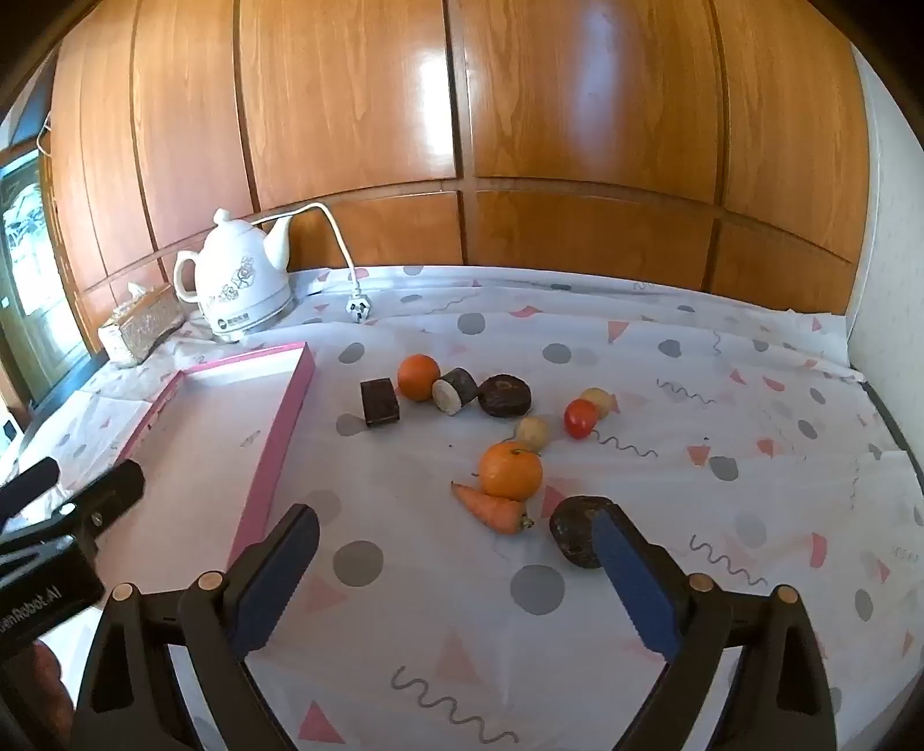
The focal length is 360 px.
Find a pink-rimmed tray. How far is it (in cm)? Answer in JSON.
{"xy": [209, 444], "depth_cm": 27.0}
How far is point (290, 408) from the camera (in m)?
0.278
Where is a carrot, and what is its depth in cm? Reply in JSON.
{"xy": [502, 515], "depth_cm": 19.6}
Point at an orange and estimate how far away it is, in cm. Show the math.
Location: (508, 468)
Endpoints: (479, 463), (542, 476)
Span in the image = √((542 - 479)² + (476 - 463)²) = 64 px
True span ≈ 4.0 cm
Depth = focal length · true span / span in the image = 360 · 4.0 / 64 = 22.5 cm
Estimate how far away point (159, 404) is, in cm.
29.2
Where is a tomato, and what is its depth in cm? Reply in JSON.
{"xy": [582, 413], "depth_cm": 25.5}
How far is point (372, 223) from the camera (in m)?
0.495
